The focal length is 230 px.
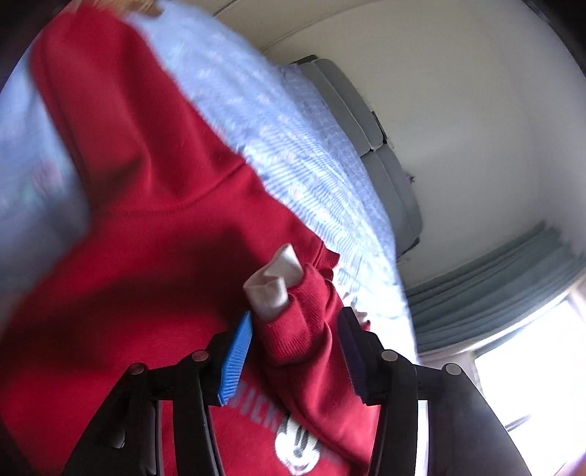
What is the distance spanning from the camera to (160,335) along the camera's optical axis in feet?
0.338

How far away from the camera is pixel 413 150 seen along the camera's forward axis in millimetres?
1716

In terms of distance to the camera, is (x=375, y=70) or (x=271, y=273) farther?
(x=375, y=70)

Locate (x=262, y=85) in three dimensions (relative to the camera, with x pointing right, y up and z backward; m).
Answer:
(-0.072, 0.348, -0.375)

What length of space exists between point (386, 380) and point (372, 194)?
4.788 ft

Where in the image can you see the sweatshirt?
[147,183]

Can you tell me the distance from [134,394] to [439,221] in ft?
8.033

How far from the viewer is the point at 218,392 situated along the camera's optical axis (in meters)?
0.060

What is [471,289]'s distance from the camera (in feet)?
5.366

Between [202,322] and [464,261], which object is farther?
[464,261]

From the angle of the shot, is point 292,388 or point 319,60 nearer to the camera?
point 292,388

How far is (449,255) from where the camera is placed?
2040 millimetres

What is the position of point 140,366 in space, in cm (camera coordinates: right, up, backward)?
(-6.1, -4.5, -6.4)

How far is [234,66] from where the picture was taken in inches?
11.49

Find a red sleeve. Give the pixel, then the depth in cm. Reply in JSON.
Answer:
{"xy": [299, 322], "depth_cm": 13.2}

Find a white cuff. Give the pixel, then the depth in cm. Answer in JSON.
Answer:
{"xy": [271, 286], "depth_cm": 13.5}

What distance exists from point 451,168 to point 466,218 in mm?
557

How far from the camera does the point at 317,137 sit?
64.3cm

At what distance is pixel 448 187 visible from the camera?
1783 millimetres

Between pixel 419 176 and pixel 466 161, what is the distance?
59.3 cm
